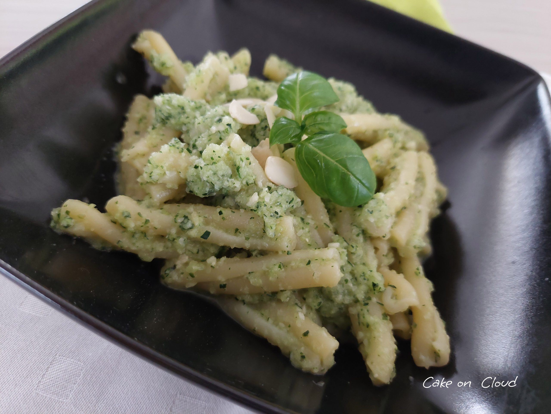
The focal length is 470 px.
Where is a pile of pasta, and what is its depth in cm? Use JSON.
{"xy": [272, 215], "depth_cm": 17.3}
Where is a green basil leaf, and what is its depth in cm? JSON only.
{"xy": [335, 169], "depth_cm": 17.7}
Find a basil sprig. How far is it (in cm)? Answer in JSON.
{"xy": [322, 141], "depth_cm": 18.0}
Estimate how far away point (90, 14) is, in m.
0.203
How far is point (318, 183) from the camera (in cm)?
18.0
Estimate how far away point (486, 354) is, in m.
0.182
